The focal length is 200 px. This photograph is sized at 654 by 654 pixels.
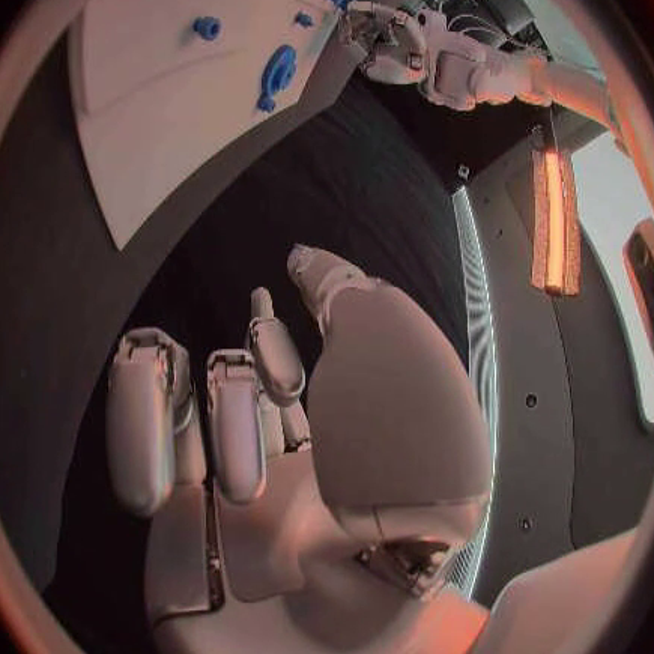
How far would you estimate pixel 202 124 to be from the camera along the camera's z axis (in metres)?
0.140

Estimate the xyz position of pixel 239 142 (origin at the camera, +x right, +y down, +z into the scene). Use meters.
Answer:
(-0.126, -0.221, 0.238)

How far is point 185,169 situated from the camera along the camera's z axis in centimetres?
16.1

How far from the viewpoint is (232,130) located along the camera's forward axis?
198 mm

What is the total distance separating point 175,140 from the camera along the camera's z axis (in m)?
0.120

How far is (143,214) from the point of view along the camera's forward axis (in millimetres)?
134

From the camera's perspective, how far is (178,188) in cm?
16.9

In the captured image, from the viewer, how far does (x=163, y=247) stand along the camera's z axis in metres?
0.206

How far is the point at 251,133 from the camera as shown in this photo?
253 mm

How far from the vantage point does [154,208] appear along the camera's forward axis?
145 millimetres

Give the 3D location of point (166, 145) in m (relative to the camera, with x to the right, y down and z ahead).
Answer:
(-0.134, -0.126, 0.113)

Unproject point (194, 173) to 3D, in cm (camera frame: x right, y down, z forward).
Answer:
(-15.3, -14.7, 18.3)
